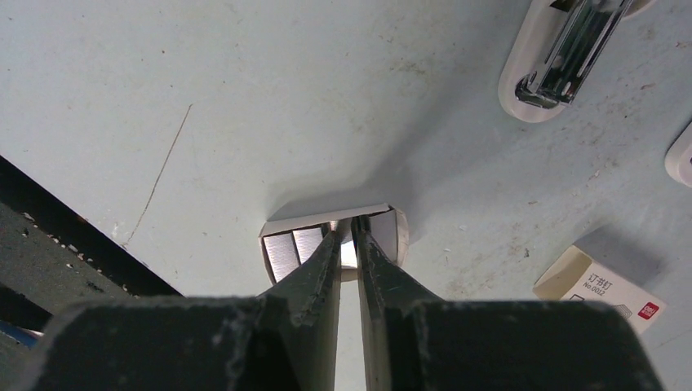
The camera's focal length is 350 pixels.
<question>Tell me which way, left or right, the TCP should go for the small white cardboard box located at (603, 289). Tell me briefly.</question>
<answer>Should be right.</answer>
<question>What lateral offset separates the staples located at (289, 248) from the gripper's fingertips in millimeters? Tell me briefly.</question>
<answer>Looks like 25 millimetres to the left.</answer>
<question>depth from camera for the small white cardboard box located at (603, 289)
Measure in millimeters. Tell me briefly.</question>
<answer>161 millimetres from the camera.</answer>
